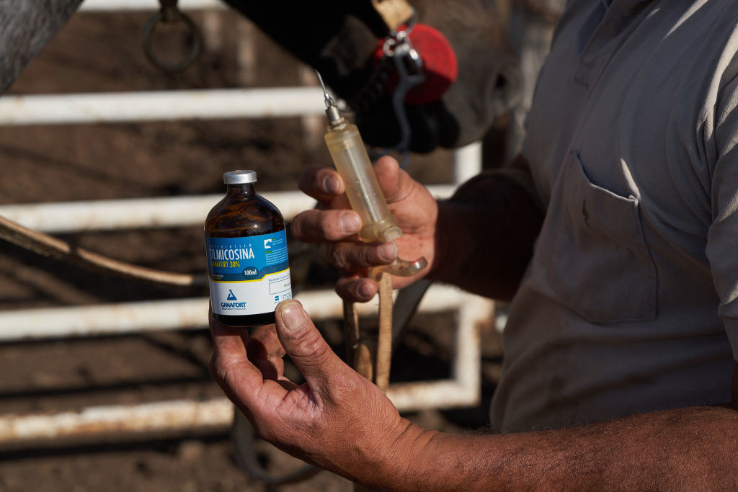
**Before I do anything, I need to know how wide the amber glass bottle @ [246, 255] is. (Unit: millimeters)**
The amber glass bottle @ [246, 255]: about 50 millimeters.

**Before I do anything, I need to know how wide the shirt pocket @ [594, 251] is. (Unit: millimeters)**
The shirt pocket @ [594, 251]: about 121 millimeters.

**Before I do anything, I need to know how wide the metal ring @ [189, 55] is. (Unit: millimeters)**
The metal ring @ [189, 55]: about 58 millimeters.

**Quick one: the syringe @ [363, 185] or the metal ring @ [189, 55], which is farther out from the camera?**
My answer is the metal ring.

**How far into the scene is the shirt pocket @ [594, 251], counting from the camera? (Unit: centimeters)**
77.8 centimeters or so.

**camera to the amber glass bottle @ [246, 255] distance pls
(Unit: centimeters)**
67.9 centimeters, roughly.

